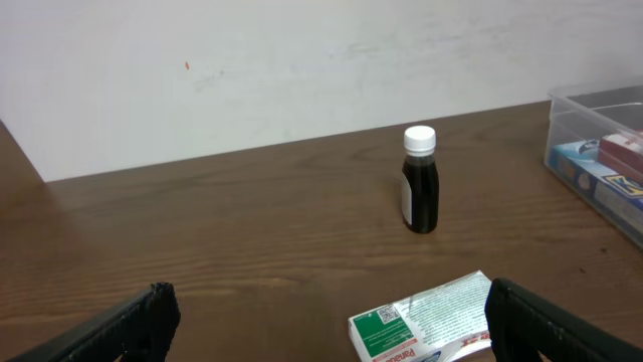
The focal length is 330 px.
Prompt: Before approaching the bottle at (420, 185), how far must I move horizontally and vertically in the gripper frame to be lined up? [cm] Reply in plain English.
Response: To center the bottle at (420, 185) on the tool axis, the gripper moves 9.8 cm to the right and 7.6 cm down.

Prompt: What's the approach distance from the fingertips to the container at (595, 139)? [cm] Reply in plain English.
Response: Around 24.9 cm to go.

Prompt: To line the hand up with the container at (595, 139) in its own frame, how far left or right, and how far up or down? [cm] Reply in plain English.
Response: The gripper should go 28.1 cm to the right and 3.5 cm down.

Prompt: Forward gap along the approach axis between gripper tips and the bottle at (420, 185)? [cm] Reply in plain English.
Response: The bottle at (420, 185) is 22.4 cm ahead.

